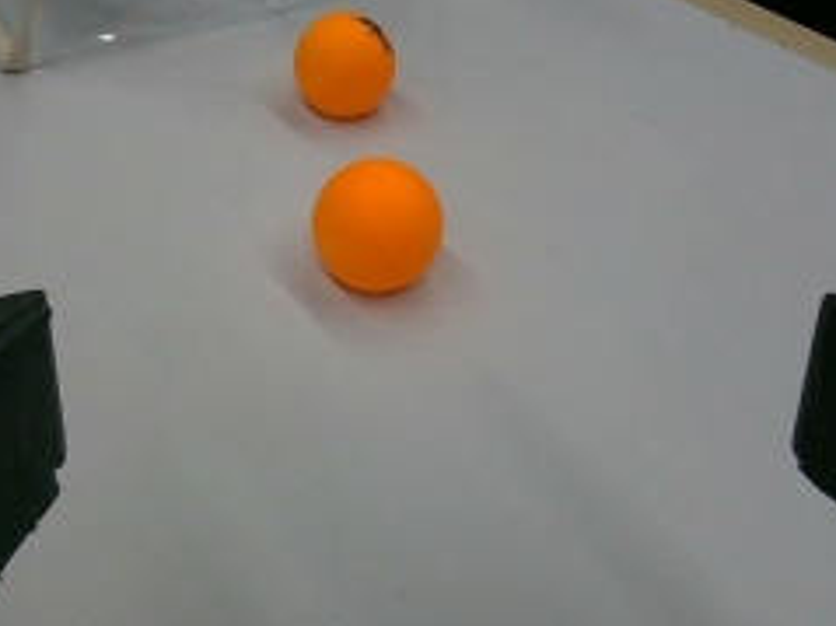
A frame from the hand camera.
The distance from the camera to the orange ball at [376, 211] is 21.6 centimetres.
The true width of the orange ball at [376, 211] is 3.8 centimetres.
